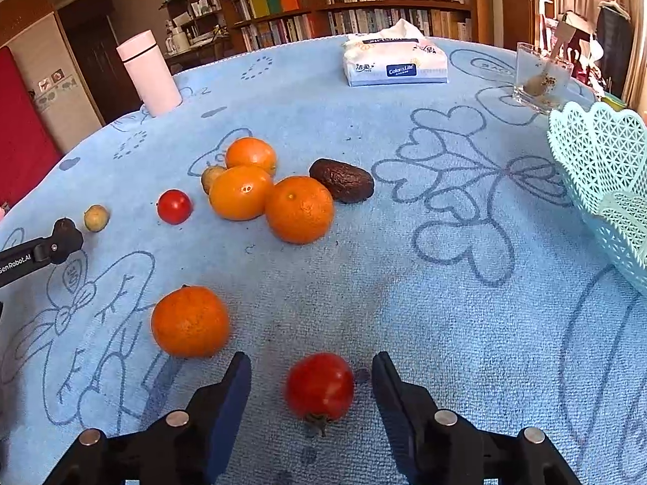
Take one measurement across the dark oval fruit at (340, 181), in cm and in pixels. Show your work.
True size ≈ 4.2 cm
Edge pixels: (309, 171), (373, 193)
Apparent size = √((373 − 309)² + (193 − 171)²) = 68 px
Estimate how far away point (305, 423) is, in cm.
11.9
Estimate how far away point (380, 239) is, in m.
0.171
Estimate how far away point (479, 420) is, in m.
0.104
